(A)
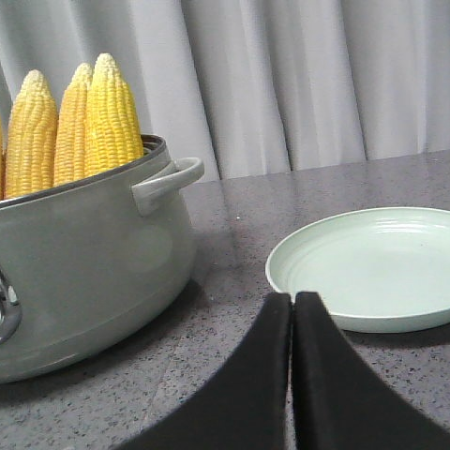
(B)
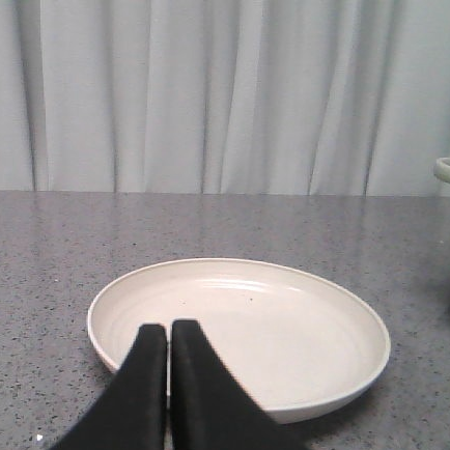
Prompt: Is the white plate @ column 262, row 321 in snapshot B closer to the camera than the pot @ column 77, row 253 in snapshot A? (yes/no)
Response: No.

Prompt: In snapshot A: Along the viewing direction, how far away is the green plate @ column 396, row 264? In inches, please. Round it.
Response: 16 inches.

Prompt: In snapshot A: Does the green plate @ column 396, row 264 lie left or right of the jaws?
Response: Right.

